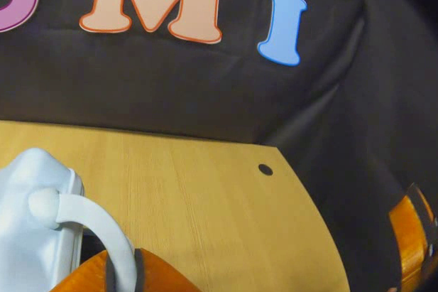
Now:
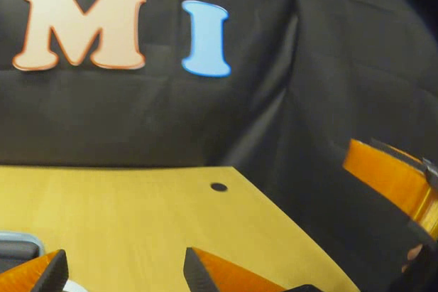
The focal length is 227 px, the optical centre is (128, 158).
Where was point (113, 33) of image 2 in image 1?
[193, 3]
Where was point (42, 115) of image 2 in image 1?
[105, 79]
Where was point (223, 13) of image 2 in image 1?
[302, 3]
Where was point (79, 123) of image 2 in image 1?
[144, 90]
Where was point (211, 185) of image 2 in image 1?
[259, 166]
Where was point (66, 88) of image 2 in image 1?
[135, 54]
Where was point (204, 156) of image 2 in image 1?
[253, 135]
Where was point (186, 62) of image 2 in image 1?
[261, 46]
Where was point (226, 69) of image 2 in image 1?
[296, 59]
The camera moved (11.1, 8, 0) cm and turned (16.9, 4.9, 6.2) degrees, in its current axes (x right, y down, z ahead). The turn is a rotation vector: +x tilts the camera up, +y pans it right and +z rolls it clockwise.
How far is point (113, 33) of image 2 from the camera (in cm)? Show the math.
In image 1: (193, 3)
Lens distortion: too large to triangulate
Depth by eye ≈ 49.1 cm
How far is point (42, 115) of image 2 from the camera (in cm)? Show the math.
In image 1: (105, 79)
Lens distortion: too large to triangulate
Depth by eye ≈ 56.7 cm
